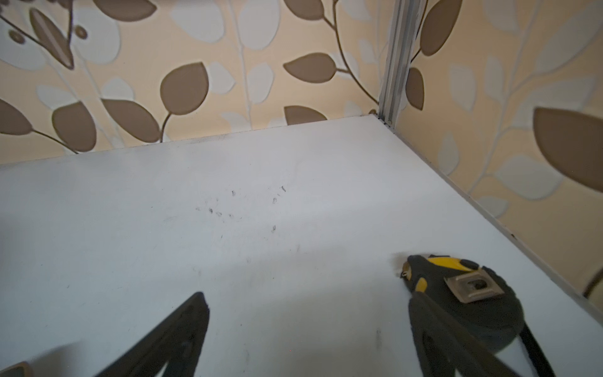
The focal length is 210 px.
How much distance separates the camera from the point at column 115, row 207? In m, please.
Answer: 0.297 m
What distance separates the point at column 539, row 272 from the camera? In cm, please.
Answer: 19.8 cm
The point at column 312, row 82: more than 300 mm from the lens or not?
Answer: yes
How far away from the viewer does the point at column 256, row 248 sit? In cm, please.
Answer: 23.1 cm
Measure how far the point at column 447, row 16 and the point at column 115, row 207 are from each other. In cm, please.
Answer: 53.9 cm
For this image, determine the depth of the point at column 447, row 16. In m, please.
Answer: 0.306 m
